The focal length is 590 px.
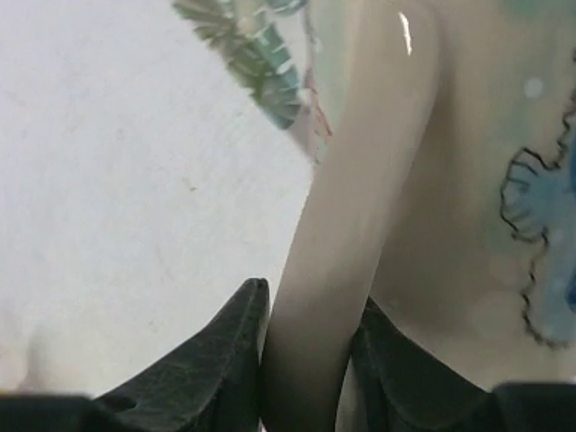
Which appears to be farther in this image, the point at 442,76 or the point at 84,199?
the point at 84,199

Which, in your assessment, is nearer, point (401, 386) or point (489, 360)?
point (401, 386)

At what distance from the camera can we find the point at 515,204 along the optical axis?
5.43 inches

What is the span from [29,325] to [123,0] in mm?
253

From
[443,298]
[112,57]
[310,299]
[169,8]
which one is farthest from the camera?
[112,57]

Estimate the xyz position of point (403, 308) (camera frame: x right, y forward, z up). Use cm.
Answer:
(3.0, 15.0, -2.4)

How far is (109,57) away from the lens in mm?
335

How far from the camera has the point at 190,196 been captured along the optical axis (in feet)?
1.071

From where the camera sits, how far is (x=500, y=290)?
5.84 inches

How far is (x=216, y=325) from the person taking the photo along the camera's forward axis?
0.108 metres

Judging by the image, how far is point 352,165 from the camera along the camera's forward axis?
121mm

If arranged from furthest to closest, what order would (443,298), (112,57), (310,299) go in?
(112,57), (443,298), (310,299)

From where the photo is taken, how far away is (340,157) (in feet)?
0.402

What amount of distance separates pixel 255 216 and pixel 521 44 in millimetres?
199

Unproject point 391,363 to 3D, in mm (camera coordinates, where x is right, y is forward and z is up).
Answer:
(16, 89, -22)

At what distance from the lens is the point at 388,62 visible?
123mm

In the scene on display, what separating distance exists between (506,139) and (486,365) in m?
0.064

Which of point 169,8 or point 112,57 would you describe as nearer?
point 169,8

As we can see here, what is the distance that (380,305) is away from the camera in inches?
5.88

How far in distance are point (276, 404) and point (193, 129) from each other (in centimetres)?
21.9

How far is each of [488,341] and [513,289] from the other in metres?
0.016

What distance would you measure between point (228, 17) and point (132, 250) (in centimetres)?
15.6

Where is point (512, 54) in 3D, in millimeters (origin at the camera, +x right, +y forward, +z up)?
(48, 122, 34)
